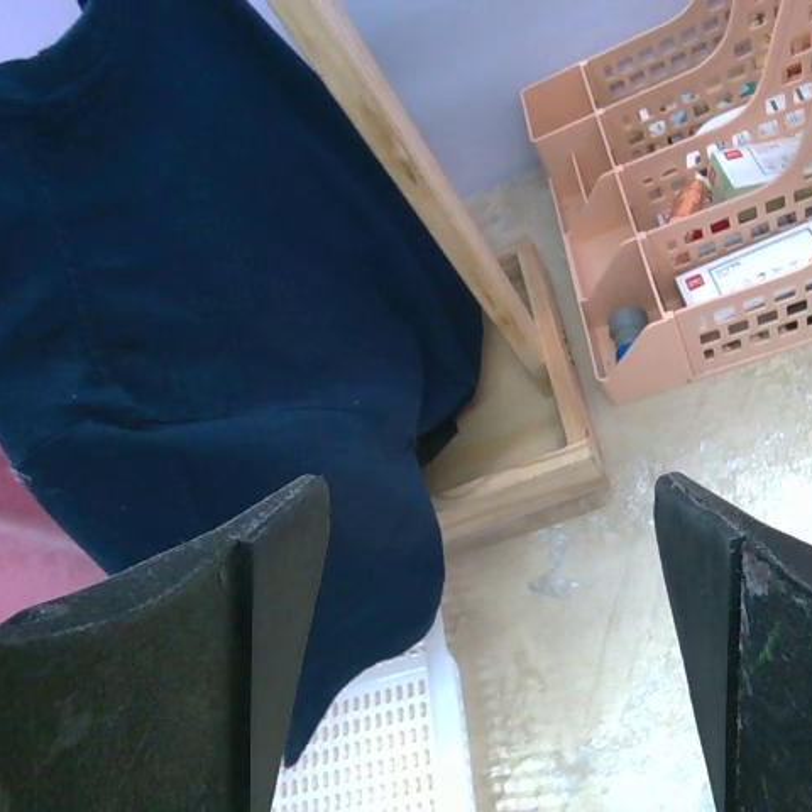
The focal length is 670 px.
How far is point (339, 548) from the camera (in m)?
0.304
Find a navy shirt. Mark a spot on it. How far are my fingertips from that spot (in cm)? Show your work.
Where the fingertips would meet: pixel (490, 485), depth ~ 15.0 cm
Navy shirt: pixel (207, 305), depth ~ 29.7 cm
Ahead = object depth - fingertip depth = 29.7 - 15.0 = 14.7 cm
Right of the fingertips ~ -12.8 cm
Down from the fingertips ~ -6.5 cm
Total distance = sqrt(ahead**2 + right**2 + down**2) = sqrt(14.7**2 + (-12.8)**2 + (-6.5)**2) = 20.5 cm
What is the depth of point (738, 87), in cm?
59.1
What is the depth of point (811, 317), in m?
0.480
